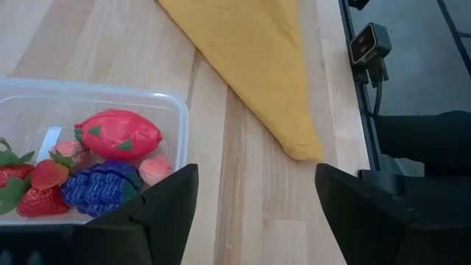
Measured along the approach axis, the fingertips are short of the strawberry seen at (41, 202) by 2.4in.
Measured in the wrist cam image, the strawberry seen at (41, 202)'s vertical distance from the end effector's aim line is 2.4in down.
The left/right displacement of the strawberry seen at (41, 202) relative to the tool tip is 6.5in to the left.
